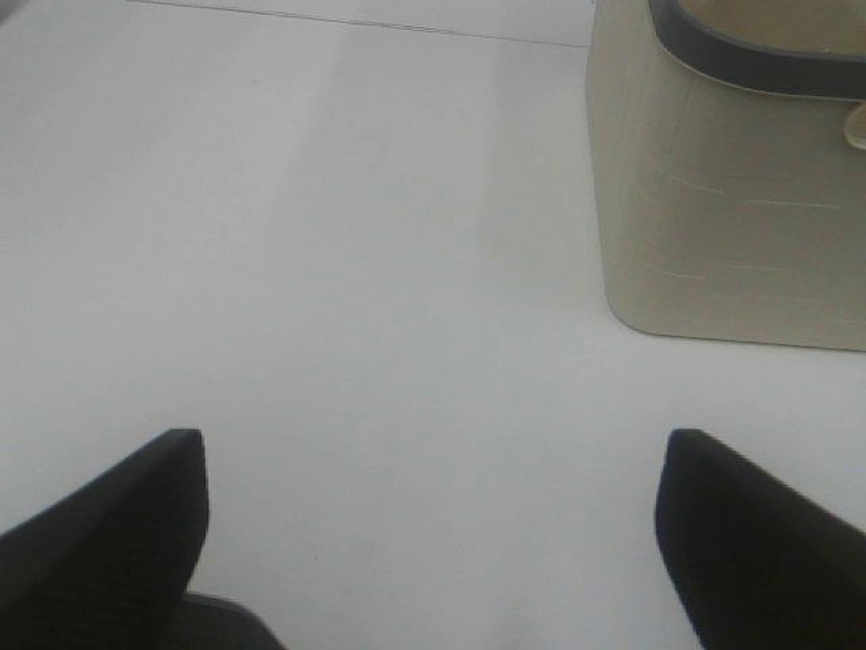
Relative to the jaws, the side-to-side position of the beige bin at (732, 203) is 6 in right.
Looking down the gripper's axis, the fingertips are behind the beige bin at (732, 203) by 9 in.
